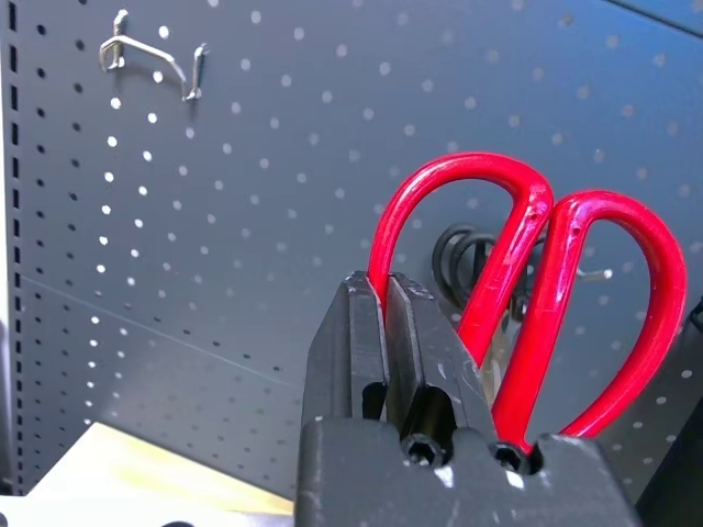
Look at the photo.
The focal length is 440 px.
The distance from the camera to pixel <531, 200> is 10.8 centimetres.
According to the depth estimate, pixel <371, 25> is 21.4 centimetres from the camera.
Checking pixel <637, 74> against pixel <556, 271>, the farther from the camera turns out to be pixel <637, 74>.
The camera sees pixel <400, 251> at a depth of 26.4 centimetres.
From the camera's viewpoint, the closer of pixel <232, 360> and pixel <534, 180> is pixel <534, 180>.
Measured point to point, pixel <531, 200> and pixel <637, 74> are 15.2 centimetres apart.
